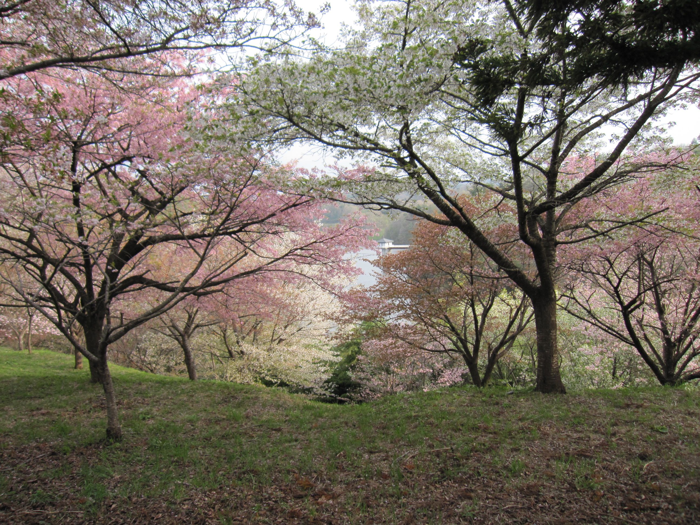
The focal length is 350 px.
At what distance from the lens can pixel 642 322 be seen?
29.3 feet

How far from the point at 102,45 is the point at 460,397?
6.72m

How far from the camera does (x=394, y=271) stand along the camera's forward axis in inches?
341

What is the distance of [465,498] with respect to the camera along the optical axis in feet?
9.07

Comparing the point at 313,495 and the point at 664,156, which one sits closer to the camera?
the point at 313,495

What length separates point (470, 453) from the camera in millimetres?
3506

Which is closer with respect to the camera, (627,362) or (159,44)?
(159,44)

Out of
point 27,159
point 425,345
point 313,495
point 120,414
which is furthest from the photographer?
point 425,345

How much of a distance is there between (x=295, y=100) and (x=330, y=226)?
3232 millimetres

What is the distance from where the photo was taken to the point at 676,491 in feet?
8.07

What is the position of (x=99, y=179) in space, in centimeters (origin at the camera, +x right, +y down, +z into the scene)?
(-428, -142, 593)

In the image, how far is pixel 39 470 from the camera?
11.5ft

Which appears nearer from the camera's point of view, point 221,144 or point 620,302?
point 221,144

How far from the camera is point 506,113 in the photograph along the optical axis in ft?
12.6

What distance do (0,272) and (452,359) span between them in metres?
11.5

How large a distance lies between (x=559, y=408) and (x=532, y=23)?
15.2 feet

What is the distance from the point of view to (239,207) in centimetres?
590

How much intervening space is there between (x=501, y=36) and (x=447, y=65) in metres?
0.75

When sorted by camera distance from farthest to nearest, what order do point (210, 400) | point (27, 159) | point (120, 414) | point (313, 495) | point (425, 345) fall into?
point (425, 345) > point (210, 400) > point (120, 414) > point (27, 159) > point (313, 495)

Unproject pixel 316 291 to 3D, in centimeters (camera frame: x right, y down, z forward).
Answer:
(-145, 125, 1512)

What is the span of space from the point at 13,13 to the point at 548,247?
7.12m

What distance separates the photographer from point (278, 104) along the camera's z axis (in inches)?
162

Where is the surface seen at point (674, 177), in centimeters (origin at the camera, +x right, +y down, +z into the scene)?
(500, -131, 534)
